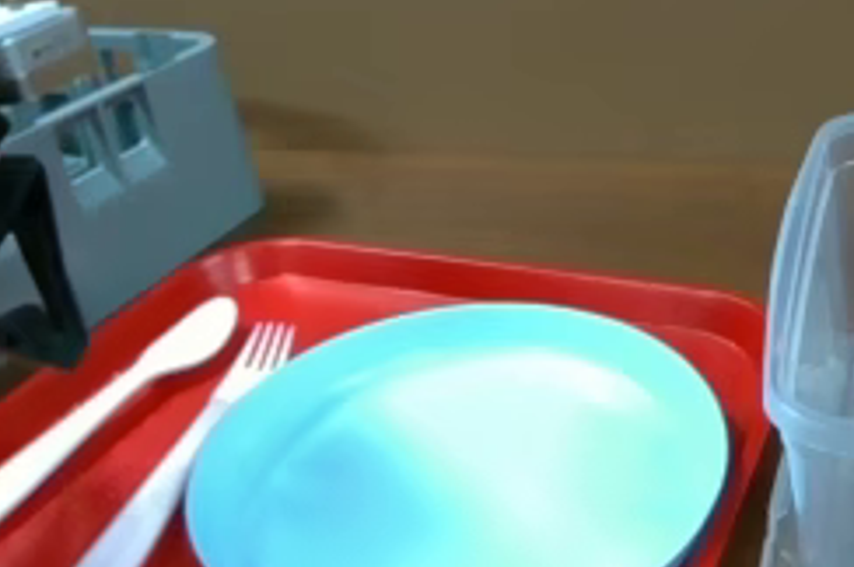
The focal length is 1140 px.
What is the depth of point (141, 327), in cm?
51.6
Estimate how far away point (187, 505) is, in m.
0.373
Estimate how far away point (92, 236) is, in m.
0.546
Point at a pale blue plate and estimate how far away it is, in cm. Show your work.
Location: (453, 495)
Endpoints: (190, 488), (719, 488)
Apparent size = 719 - 190 = 529 px
Physical size ~ 17.9 cm
Distance = focal length * physical size / apparent size = 1140 * 17.9 / 529 = 38.6 cm
